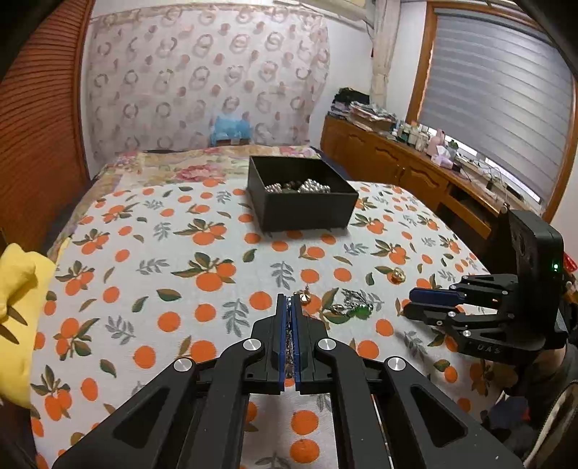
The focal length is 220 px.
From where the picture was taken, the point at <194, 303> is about 18.5 centimeters away.
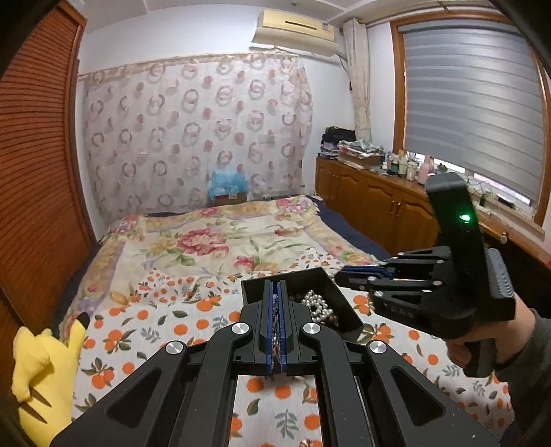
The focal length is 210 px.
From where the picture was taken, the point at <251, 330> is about 7.9 centimeters away.
